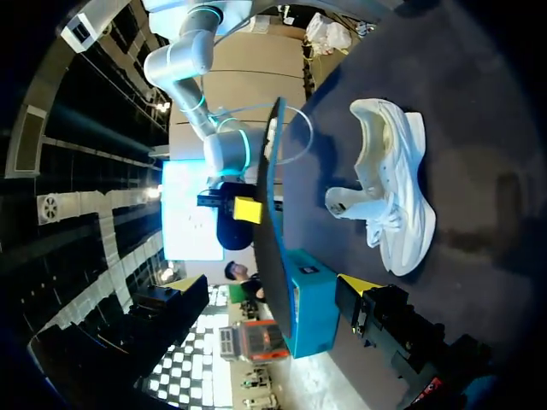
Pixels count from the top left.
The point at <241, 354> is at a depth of 2284 mm.
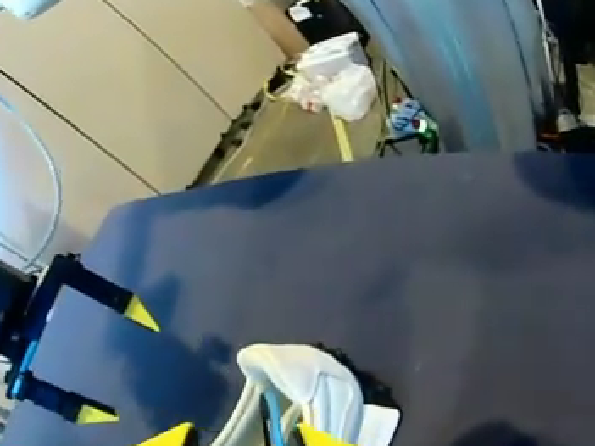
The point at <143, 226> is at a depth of 714 mm.
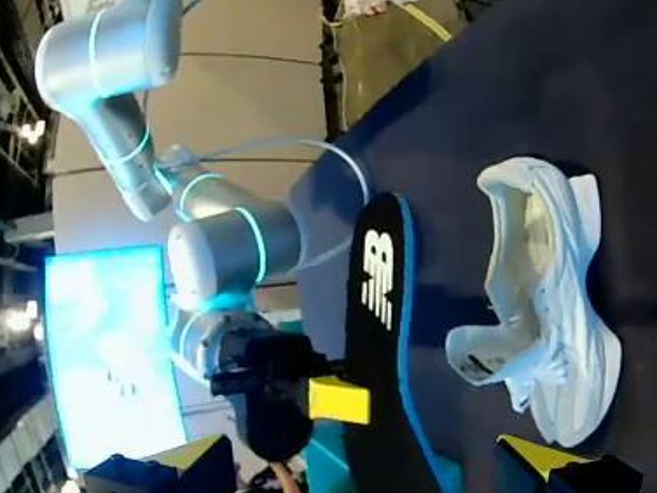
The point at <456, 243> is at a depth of 497 mm.
